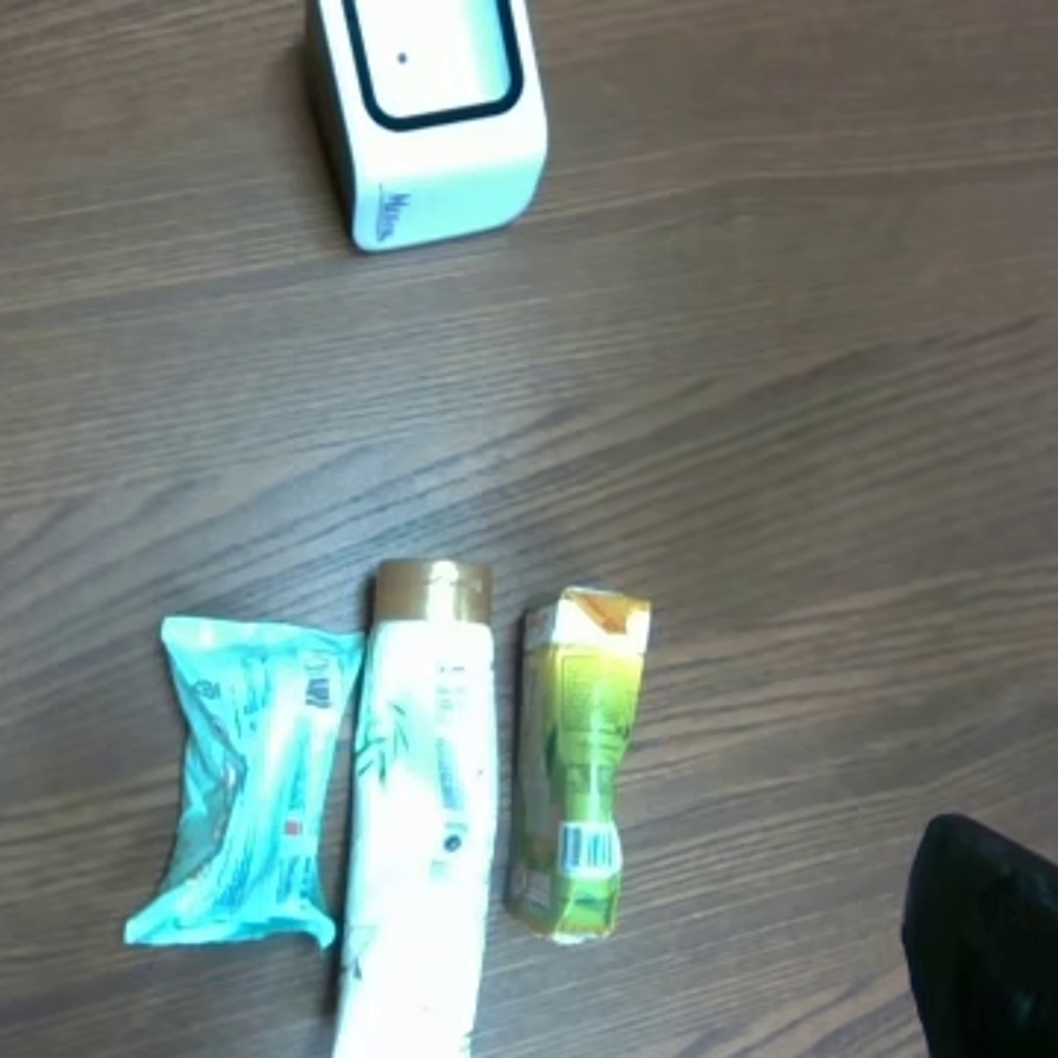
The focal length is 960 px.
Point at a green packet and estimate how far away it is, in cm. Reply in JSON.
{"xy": [586, 633], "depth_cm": 37.8}
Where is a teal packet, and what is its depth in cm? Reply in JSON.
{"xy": [265, 680], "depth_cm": 38.3}
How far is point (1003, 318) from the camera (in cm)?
50.4
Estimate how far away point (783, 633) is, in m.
0.450
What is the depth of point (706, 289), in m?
0.481
